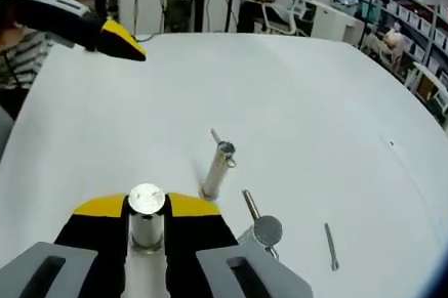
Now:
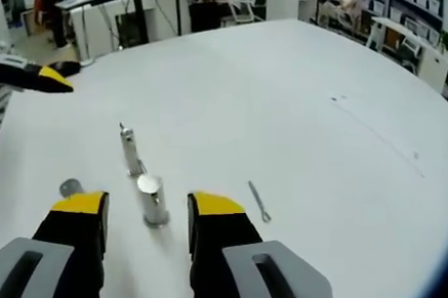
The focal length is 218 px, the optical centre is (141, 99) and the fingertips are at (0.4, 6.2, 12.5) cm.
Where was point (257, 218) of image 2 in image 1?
[326, 262]
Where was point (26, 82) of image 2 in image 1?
[80, 36]
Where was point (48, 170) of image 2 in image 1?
[76, 156]
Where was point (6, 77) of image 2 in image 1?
[55, 24]
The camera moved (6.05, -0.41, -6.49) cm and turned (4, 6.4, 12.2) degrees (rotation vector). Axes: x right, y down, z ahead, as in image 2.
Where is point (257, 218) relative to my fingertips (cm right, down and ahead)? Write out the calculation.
Same point in image 1: (326, 262)
Lens distortion: too large to triangulate
Depth by eye ≈ 16.5 cm
Right of the camera ≈ 11.1 cm
Down from the camera ≈ 11.5 cm
Offset = (right, down, depth) − fingertips = (11.1, 11.5, 16.5) − (0.4, 6.2, 12.5) = (10.7, 5.3, 4.0) cm
Between the fingers? no
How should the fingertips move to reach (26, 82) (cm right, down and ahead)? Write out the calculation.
Same point in image 1: (80, 36)
Lens distortion: too large to triangulate
Depth by eye ≈ 23.9 cm
Right of the camera ≈ -14.1 cm
Down from the camera ≈ -2.0 cm
Offset = (right, down, depth) − fingertips = (-14.1, -2.0, 23.9) − (0.4, 6.2, 12.5) = (-14.5, -8.2, 11.4) cm
Between the fingers? no
